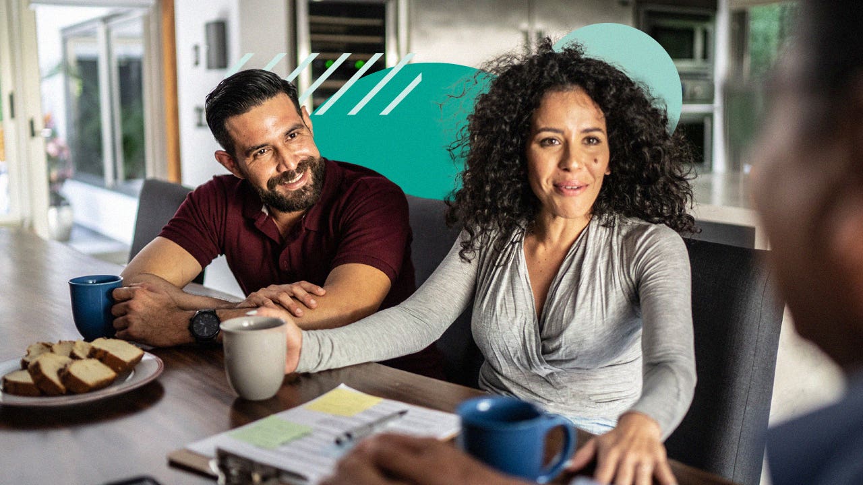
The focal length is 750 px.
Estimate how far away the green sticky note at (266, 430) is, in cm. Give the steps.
Edge pixels: (230, 435), (312, 429)
True size across the line of sight ≈ 10.2 cm
Size in the image = sqrt((312 - 230)^2 + (435 - 429)^2) = 82 px
Depth = focal length * true size / size in the image = 750 * 10.2 / 82 = 93.3 cm
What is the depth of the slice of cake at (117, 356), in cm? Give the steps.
Edge pixels: (93, 340), (134, 366)
True size across the line of sight ≈ 7.7 cm
Size in the image = sqrt((134 - 93)^2 + (366 - 340)^2) = 49 px
Depth = focal length * true size / size in the image = 750 * 7.7 / 49 = 117.9 cm
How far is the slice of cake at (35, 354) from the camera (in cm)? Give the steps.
Edge pixels: (21, 366), (52, 345)
True size across the line of sight ≈ 6.1 cm
Size in the image = sqrt((52 - 21)^2 + (366 - 345)^2) = 37 px
Depth = focal length * true size / size in the image = 750 * 6.1 / 37 = 123.6 cm
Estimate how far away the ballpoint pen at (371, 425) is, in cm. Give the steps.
Edge pixels: (333, 442), (408, 412)
True size across the line of sight ≈ 9.8 cm
Size in the image = sqrt((408 - 333)^2 + (442 - 412)^2) = 81 px
Depth = focal length * true size / size in the image = 750 * 9.8 / 81 = 90.7 cm
